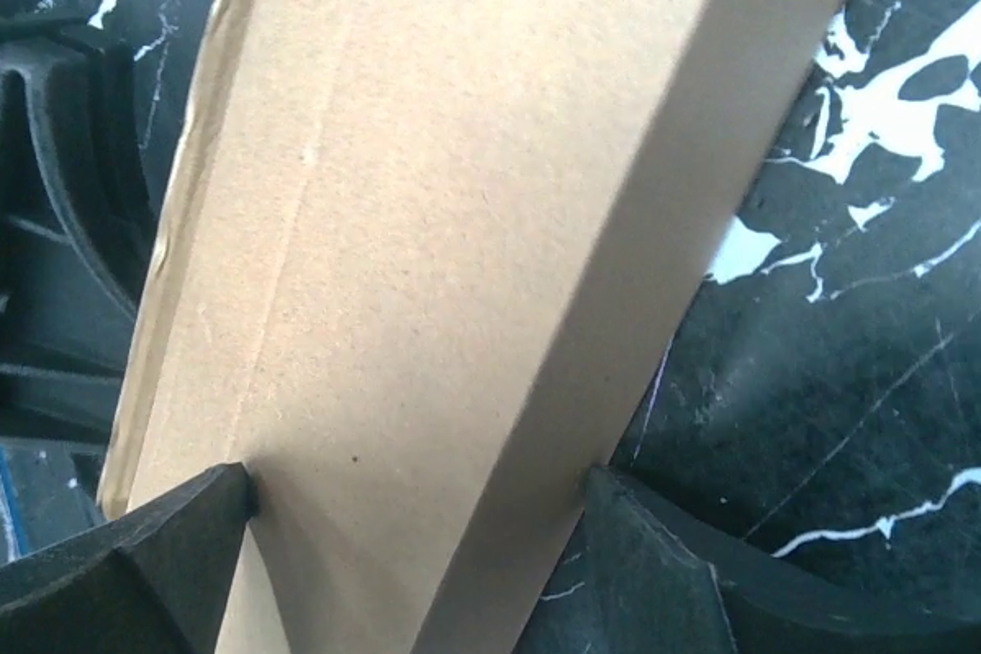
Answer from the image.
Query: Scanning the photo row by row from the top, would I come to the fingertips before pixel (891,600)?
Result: Yes.
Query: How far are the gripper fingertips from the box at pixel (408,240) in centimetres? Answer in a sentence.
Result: Right now, the box is 5 cm from the gripper tips.
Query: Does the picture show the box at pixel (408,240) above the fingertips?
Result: Yes.
